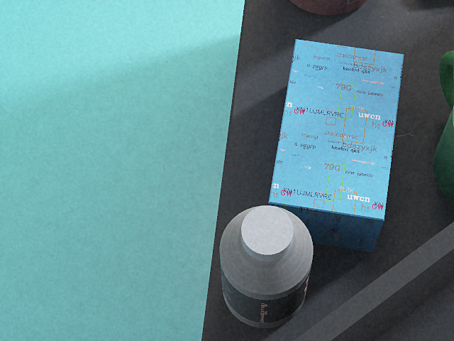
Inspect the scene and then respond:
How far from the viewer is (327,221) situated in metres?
0.684

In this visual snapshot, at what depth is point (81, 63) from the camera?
5.180ft

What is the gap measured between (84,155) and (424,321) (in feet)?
2.930

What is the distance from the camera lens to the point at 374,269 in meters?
0.720

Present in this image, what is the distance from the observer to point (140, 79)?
156.7cm

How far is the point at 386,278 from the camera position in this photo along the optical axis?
0.593m

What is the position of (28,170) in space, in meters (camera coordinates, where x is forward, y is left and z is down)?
(1.514, 0.283, -0.001)

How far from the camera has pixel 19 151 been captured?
152.6 centimetres

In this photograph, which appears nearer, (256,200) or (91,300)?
(256,200)

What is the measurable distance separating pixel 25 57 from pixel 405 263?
42.85 inches

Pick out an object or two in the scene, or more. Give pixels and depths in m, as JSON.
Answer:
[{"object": "box", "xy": [338, 141], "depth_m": 0.686}]

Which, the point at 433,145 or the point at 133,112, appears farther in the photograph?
the point at 133,112

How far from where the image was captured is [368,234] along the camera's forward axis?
2.276 ft

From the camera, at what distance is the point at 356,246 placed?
0.718m

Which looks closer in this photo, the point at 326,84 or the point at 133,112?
the point at 326,84

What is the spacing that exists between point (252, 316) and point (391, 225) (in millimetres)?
123

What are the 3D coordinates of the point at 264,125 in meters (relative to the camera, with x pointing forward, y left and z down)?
(0.763, -0.027, -0.032)
